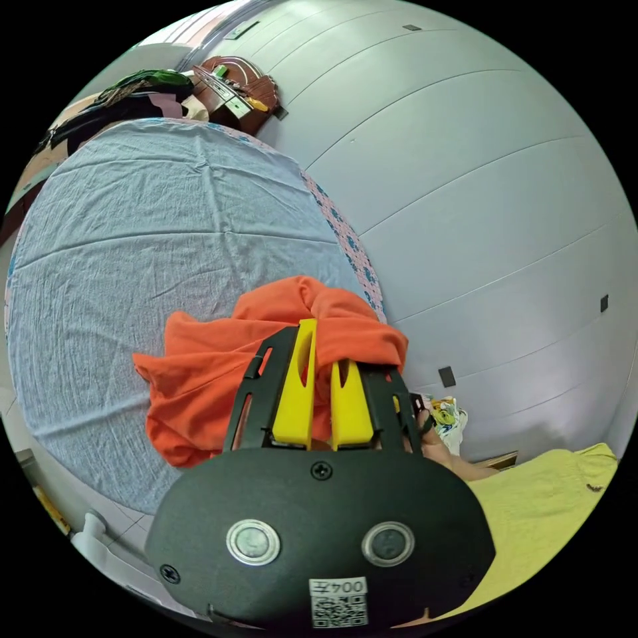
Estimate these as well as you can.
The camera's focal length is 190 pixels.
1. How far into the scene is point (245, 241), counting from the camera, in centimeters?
Maybe 48.1 cm.
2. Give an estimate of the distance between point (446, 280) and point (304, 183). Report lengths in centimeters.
Close to 110.2 cm.
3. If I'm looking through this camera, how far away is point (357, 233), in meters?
About 1.231 m.
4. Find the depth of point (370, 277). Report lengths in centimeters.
110.8 cm, roughly.
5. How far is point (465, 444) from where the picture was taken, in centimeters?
Maybe 156.6 cm.
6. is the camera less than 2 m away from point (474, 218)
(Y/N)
Y
